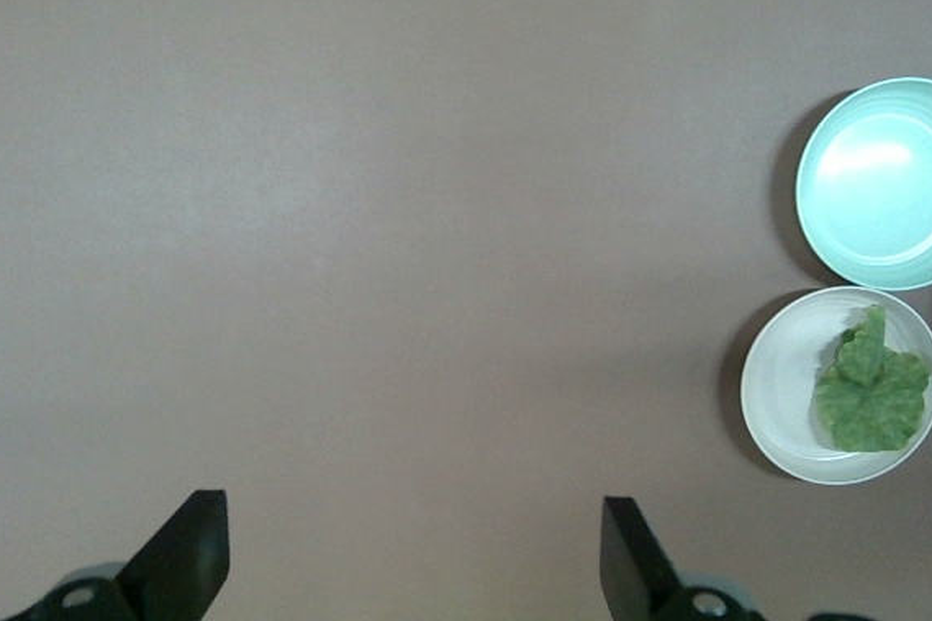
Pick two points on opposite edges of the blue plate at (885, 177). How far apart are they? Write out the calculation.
Physical span ≈ 19.6 cm
Edges: (885, 81), (885, 289)
Span in pixels = 289 − 81 = 208 px
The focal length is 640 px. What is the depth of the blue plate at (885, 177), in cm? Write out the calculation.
Depth = focal length × physical span / span in pixels = 640 × 19.6 / 208 = 60.3 cm
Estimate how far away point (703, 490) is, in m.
0.647
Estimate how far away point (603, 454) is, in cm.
64.2
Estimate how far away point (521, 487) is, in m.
0.645
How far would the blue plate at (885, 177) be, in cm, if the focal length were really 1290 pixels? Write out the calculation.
Depth = focal length × physical span / span in pixels = 1290 × 19.6 / 208 = 121.6 cm
